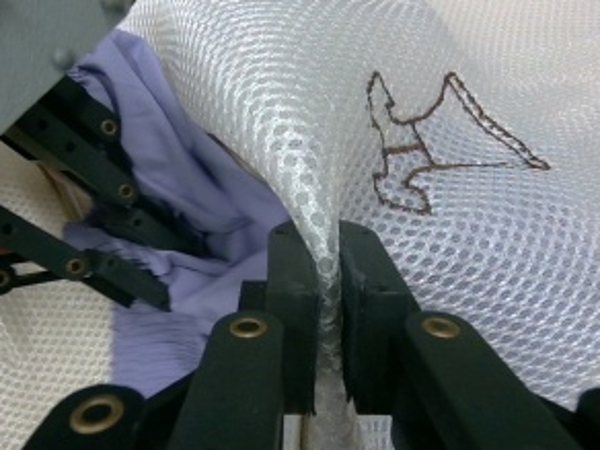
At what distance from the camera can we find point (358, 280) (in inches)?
3.07

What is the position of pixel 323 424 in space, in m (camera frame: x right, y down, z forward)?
(0.005, 0.042, 0.093)

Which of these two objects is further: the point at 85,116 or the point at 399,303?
the point at 85,116

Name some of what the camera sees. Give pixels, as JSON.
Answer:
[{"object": "white mesh bag", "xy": [566, 292]}]

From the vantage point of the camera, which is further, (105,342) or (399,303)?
(105,342)

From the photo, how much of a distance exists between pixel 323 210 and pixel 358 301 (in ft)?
0.078

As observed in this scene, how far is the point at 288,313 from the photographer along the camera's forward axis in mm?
76

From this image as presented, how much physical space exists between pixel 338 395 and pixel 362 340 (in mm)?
22

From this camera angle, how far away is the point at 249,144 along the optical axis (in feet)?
0.332

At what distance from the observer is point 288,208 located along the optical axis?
0.095m

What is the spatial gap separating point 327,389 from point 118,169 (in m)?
0.112

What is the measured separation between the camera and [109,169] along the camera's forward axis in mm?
154

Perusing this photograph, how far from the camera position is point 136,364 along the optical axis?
0.614ft

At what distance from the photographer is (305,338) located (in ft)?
0.252

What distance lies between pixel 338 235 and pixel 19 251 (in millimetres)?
104

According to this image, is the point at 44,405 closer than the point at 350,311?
No

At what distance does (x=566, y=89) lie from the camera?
24.3cm

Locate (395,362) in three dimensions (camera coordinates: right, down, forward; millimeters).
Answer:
(16, 23, 75)
